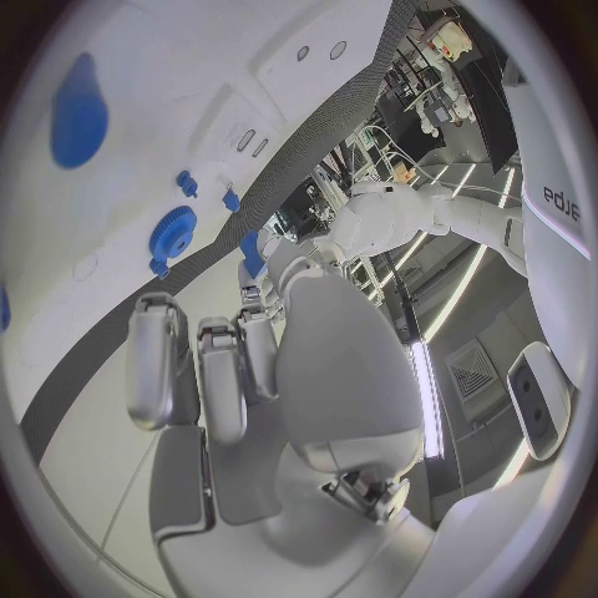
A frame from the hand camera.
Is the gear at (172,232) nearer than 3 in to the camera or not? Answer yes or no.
no
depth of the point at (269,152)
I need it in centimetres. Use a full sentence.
From the viewpoint of this photo, the point at (269,152) is 20.8 cm away.
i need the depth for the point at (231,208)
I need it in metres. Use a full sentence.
The distance from the camera to the point at (231,208) is 0.221 m.
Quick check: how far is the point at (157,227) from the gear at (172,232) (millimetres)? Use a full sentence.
Measured point to point, the point at (157,227) and the gear at (172,232) are 18 mm apart.
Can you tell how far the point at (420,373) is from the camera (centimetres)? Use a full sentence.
The camera sees the point at (420,373) at a depth of 50.1 cm.
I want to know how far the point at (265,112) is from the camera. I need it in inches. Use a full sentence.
Looking through the camera, the point at (265,112) is about 4.9 in away.
